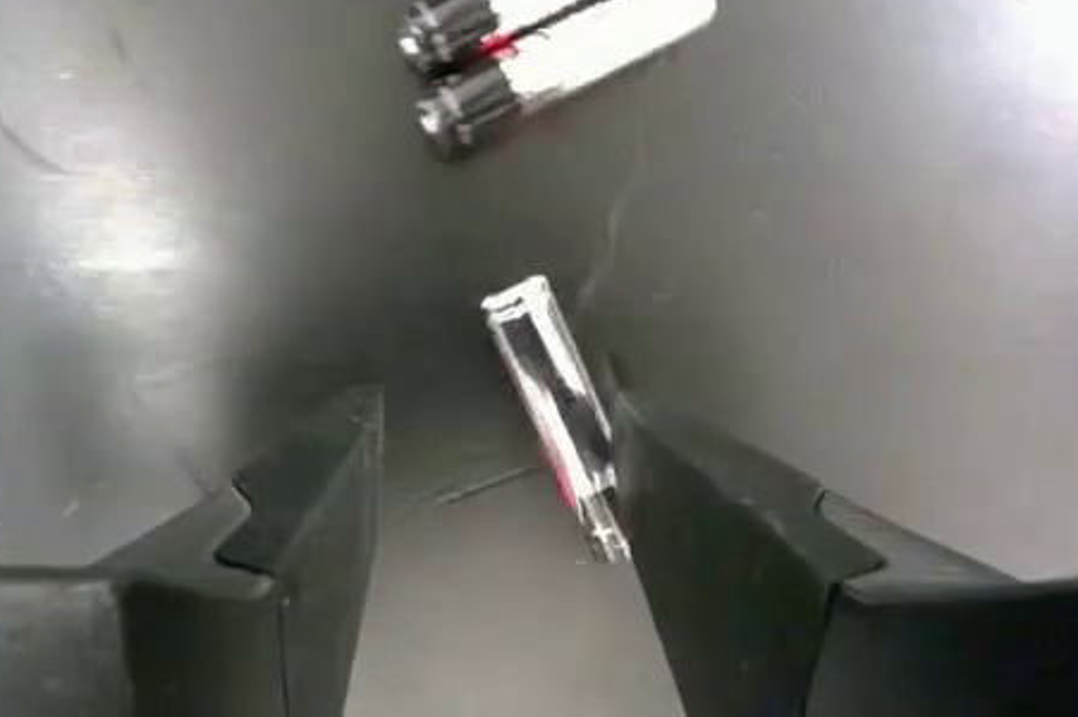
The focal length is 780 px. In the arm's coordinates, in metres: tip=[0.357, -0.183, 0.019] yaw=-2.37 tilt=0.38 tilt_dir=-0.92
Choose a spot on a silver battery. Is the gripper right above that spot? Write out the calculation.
Silver battery: at (536, 347)
Where the gripper would land: (490, 419)
Gap right in the image ≈ 0.007 m
Gap up in the image ≈ 0.011 m
Image right, in the arm's axes = (cos(yaw), sin(yaw)) = (cos(-2.37), sin(-2.37)) = (-0.717, -0.697)
Image up, in the arm's axes = (-sin(yaw), cos(yaw)) = (0.697, -0.717)
Move = gap right * image right + gap up * image up = 0.007 * (-0.717, -0.697) + 0.011 * (0.697, -0.717) = (0.003, -0.013) m
Target = tip + move = (0.357, -0.183) + (0.003, -0.013) = (0.360, -0.196) m
Length of the move = sqrt(0.003^2 + (-0.013)^2) = 0.013 m
Lined up (within 0.02 m)? 0.013 < 0.02, so yes
